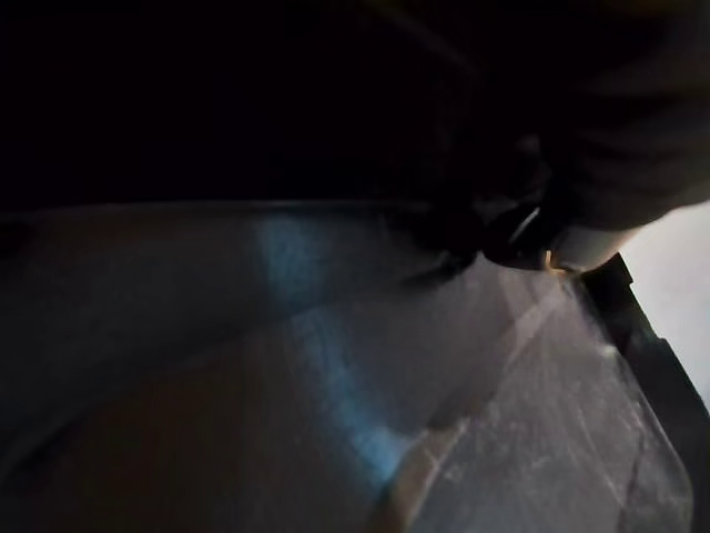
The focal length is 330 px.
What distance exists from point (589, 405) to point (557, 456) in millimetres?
34

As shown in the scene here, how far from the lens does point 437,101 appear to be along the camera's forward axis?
0.066 m

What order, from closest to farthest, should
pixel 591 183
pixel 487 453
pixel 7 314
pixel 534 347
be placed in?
1. pixel 7 314
2. pixel 591 183
3. pixel 487 453
4. pixel 534 347

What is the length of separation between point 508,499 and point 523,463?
0.011 metres

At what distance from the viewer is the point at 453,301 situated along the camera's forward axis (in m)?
0.081

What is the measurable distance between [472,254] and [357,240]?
0.039 metres

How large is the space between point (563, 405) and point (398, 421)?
74mm

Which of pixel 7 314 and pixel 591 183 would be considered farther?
pixel 591 183

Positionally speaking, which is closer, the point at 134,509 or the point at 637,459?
the point at 134,509

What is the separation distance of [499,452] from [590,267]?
0.048 meters

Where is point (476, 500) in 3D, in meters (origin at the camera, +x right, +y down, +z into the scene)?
(0.024, 0.047, 0.071)

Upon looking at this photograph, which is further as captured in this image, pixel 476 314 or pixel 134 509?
pixel 476 314

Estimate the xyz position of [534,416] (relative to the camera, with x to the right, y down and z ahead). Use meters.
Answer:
(0.048, 0.039, 0.095)

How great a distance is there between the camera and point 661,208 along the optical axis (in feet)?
0.178

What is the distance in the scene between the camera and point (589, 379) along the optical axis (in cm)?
12.5

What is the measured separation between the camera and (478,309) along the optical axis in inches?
3.45

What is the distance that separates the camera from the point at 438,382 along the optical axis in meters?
0.073

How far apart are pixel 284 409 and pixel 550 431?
0.285 ft

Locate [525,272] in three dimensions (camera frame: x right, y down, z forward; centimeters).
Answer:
(5.3, -0.2, 10.9)

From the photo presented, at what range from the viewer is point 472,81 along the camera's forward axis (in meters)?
0.064

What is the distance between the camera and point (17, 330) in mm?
33

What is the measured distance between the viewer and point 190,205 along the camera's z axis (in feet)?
0.144

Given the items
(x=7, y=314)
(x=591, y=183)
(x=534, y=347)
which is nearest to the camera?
(x=7, y=314)
